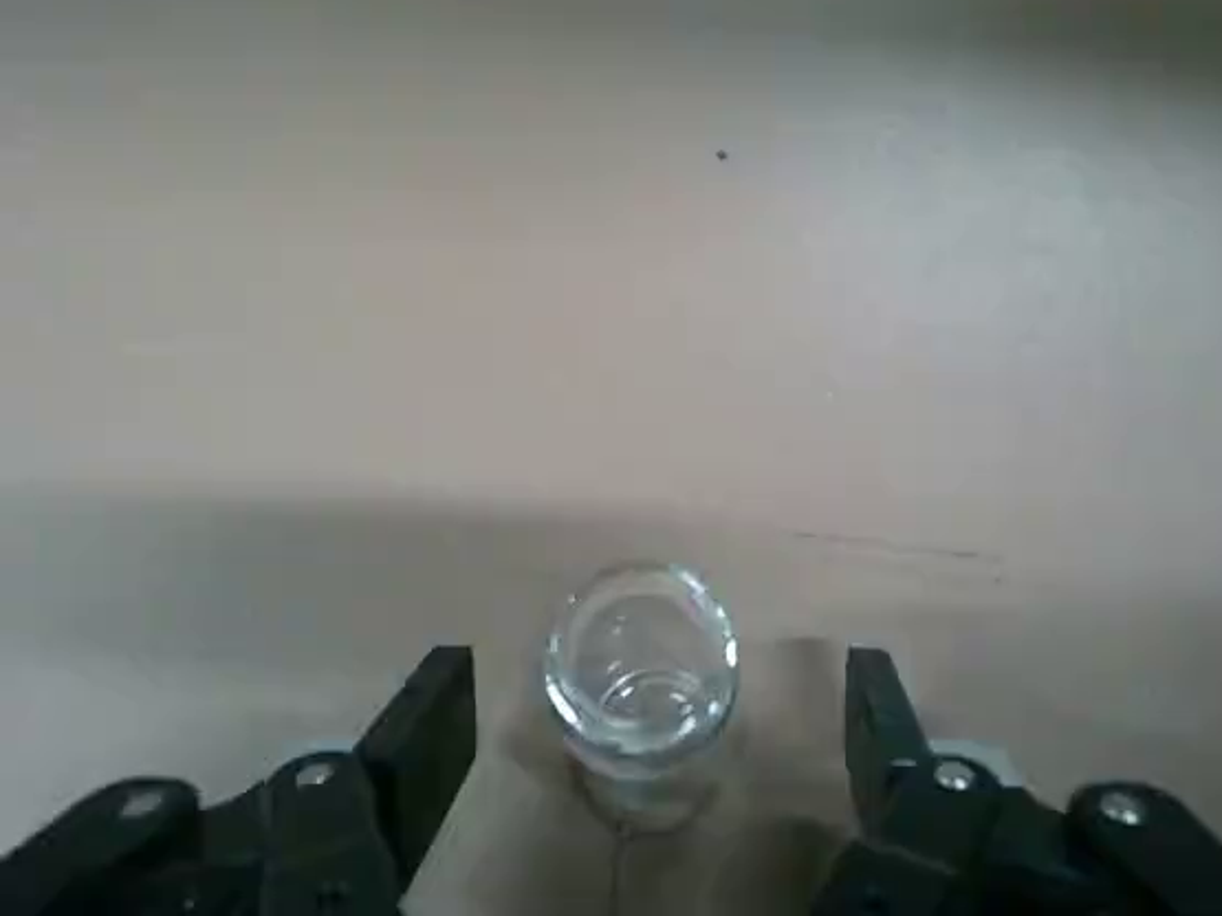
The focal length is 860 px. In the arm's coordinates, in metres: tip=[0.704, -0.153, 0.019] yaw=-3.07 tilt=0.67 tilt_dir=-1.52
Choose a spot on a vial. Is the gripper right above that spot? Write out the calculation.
Vial: at (644, 677)
Where the gripper would land: (663, 676)
Error right in the image ≈ 0.000 m
Error up in the image ≈ -0.011 m
Image right, in the arm's axes = (cos(yaw), sin(yaw)) = (cos(-3.07), sin(-3.07)) = (-0.997, -0.072)
Image up, in the arm's axes = (-sin(yaw), cos(yaw)) = (0.072, -0.997)
Move = error right × image right + error up × image up = 0.000 × (-0.997, -0.072) + (-0.011) × (0.072, -0.997) = (-0.001, 0.011) m
Target = tip + move = (0.704, -0.153) + (-0.001, 0.011) = (0.703, -0.142) m
Length of the move = √((-0.001)² + 0.011²) = 0.011 m
Lined up (within 0.02 m)? 0.011 < 0.02, so yes
